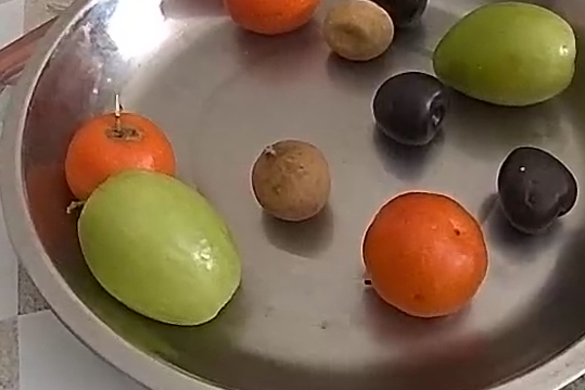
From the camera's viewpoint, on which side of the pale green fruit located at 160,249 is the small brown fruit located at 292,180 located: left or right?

Right

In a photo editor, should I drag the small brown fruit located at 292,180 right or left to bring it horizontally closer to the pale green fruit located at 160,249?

Left

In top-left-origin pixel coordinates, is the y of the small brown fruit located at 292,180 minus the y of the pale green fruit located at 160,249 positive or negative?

Negative

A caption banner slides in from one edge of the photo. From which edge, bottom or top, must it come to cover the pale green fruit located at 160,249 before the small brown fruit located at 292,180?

Bottom

